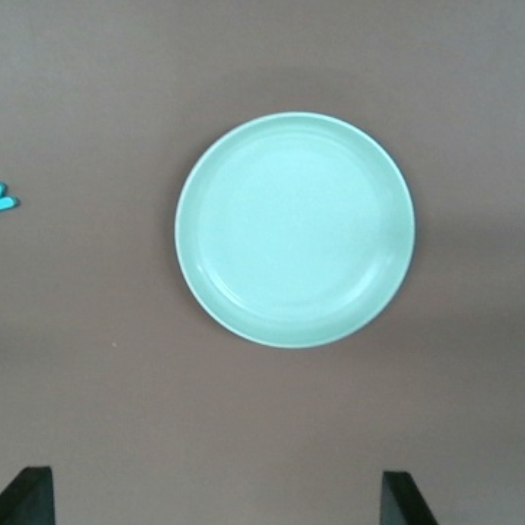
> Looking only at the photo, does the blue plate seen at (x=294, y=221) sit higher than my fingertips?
Yes.
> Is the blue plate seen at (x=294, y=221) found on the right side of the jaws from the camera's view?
yes
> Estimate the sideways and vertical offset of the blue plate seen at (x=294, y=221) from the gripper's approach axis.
1.8 inches right and 2.9 inches up.
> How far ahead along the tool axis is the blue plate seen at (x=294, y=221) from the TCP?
Roughly 12.8 inches.
